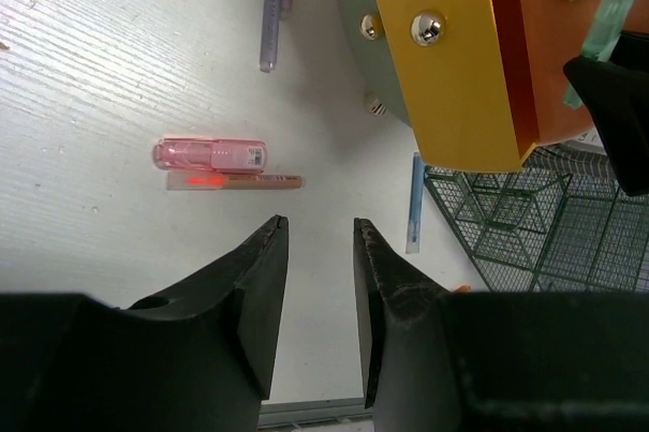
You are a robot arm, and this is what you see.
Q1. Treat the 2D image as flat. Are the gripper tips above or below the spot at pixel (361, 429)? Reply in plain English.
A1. In the 2D image, the gripper tips are above the spot at pixel (361, 429).

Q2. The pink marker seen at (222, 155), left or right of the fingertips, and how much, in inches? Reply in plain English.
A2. From here, 3.1 in left.

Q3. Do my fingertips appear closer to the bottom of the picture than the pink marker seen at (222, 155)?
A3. Yes.

